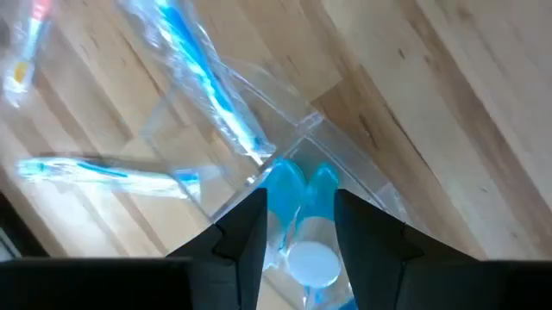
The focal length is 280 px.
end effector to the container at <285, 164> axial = 8.7 cm
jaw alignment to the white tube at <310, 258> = Right: 0.3 cm, down: 2.0 cm
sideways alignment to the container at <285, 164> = Left: 0.5 cm
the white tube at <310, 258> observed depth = 11.0 cm
